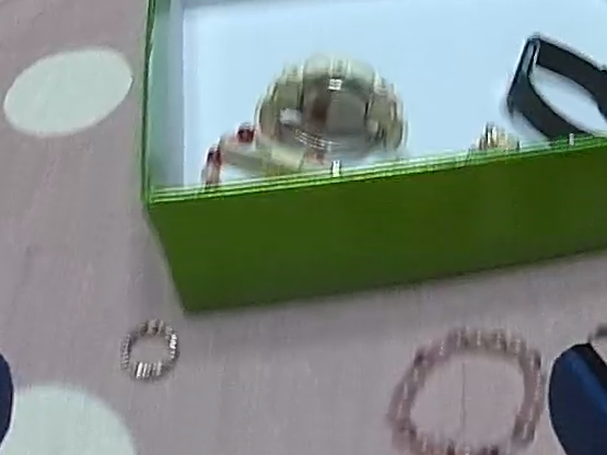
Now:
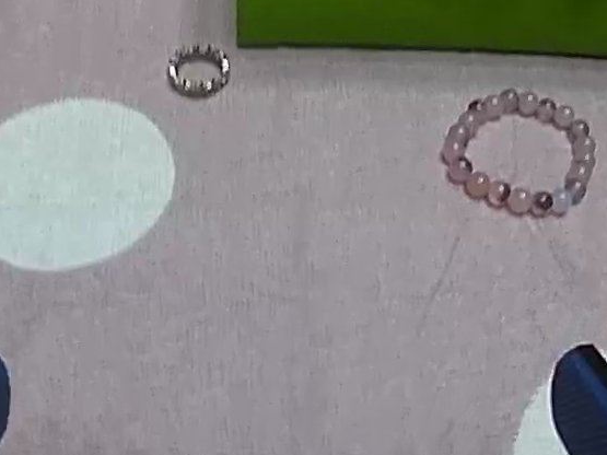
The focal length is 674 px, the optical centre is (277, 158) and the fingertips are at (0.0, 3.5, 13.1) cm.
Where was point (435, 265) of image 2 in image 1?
out of view
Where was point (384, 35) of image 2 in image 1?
[330, 285]
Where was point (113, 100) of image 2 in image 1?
[73, 387]
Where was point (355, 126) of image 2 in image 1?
[304, 394]
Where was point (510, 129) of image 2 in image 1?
[459, 374]
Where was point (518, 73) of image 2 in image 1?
[471, 302]
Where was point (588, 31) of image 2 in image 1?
[546, 238]
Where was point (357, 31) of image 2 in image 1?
[302, 286]
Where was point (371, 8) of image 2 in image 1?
[309, 273]
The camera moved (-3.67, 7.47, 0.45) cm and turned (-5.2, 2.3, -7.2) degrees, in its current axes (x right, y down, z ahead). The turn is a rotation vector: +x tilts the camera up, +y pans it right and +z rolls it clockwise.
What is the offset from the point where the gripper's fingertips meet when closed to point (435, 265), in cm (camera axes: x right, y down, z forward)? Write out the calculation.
In image 1: out of view, so can't triangulate
Estimated depth ≈ 20.0 cm
Right of the camera ≈ 4.8 cm
Down from the camera ≈ 3.3 cm
From the fingertips = (right, down, depth) − fingertips = (4.8, 3.3, 20.0) − (0.0, 3.5, 13.1) = (4.8, -0.2, 6.9) cm
Between the fingers? no
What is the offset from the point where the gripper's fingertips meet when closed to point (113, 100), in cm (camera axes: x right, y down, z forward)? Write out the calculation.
In image 1: (73, 387)
Lens distortion: too large to triangulate
Estimated depth ≈ 23.4 cm
Right of the camera ≈ -5.9 cm
Down from the camera ≈ -2.1 cm
From the fingertips = (right, down, depth) − fingertips = (-5.9, -2.1, 23.4) − (0.0, 3.5, 13.1) = (-5.9, -5.6, 10.3) cm
Between the fingers? no
